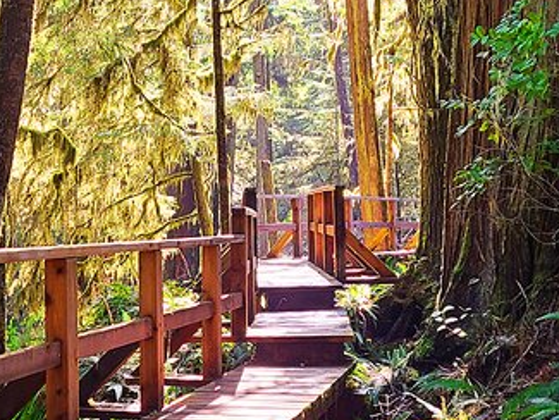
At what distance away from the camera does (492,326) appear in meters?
6.77

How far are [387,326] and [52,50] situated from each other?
17.3 feet

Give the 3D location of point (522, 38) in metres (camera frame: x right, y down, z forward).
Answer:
(1.38, -0.98, 5.70)

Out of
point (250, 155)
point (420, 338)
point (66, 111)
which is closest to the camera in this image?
point (420, 338)

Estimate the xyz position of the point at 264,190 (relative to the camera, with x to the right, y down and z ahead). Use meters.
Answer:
(-0.46, -0.56, 27.38)

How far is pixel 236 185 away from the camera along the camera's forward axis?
3475 centimetres

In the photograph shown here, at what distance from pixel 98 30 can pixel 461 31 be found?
17.3ft

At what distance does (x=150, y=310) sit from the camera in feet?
20.5

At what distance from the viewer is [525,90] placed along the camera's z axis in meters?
5.82

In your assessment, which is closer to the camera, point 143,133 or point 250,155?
point 143,133

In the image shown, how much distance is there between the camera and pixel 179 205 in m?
15.2

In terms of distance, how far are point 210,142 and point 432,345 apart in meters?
6.58

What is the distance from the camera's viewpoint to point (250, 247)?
969 cm

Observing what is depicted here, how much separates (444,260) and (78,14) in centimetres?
591

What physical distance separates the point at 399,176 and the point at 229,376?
908 inches

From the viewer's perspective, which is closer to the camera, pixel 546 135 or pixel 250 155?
pixel 546 135

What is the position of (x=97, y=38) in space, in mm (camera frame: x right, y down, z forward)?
(-2149, -2025, 11079)

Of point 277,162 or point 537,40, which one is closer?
point 537,40

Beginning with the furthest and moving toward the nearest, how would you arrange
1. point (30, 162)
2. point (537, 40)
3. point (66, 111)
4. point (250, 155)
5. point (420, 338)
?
point (250, 155)
point (66, 111)
point (30, 162)
point (420, 338)
point (537, 40)

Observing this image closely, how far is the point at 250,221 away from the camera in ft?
32.1

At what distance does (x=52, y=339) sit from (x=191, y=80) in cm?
843

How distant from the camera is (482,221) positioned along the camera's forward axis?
7251 millimetres

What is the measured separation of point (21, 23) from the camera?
6096mm
